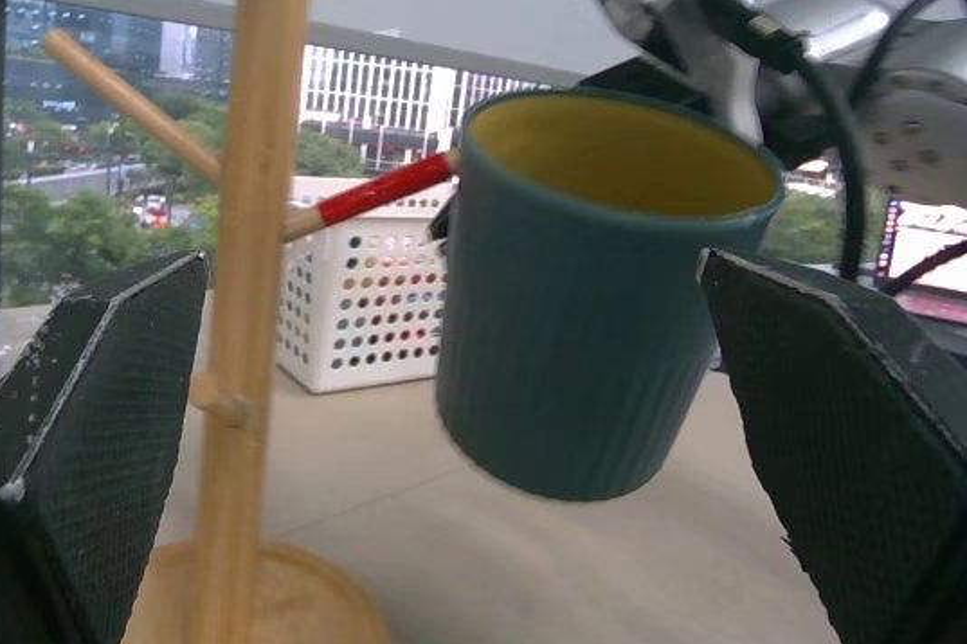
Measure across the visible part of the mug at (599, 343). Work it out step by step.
Physical size ≈ 11.9 cm
Endpoints: (580, 501), (631, 96)
Size in pixels = √((631 − 580)² + (501 − 96)²) = 408 px
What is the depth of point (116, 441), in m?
0.070
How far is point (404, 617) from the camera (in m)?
0.303
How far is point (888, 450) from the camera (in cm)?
6.2
